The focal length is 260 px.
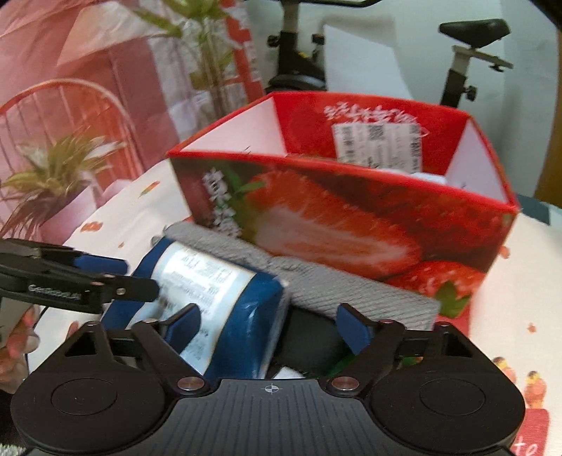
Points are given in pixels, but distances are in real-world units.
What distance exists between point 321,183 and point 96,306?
17.5 cm

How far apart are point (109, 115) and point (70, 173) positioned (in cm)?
14.4

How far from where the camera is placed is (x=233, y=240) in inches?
10.47

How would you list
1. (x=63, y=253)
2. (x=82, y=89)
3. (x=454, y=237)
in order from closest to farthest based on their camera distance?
(x=454, y=237)
(x=63, y=253)
(x=82, y=89)

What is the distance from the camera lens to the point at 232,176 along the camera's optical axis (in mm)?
217

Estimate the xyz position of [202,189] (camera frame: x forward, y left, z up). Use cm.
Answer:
(25.1, 6.7, 5.4)

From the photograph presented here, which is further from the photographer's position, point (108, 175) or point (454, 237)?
point (108, 175)

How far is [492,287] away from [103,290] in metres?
0.35

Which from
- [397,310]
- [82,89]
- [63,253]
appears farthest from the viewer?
[82,89]

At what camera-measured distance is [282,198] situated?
0.673 ft

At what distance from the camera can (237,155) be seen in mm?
199

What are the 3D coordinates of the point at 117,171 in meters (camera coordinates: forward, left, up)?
(0.486, 0.333, 0.159)

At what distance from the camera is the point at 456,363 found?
0.192 ft

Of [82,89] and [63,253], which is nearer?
[63,253]

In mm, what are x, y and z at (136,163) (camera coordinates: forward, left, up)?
(524, 307, 184)

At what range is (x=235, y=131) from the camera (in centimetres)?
32.0

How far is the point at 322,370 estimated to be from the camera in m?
0.18

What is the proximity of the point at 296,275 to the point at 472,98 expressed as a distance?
2.697 feet

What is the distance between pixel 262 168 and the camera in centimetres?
19.4

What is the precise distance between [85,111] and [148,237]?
1.015ft

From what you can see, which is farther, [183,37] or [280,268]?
[183,37]

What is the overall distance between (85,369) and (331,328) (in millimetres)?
180

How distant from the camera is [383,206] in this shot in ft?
0.53
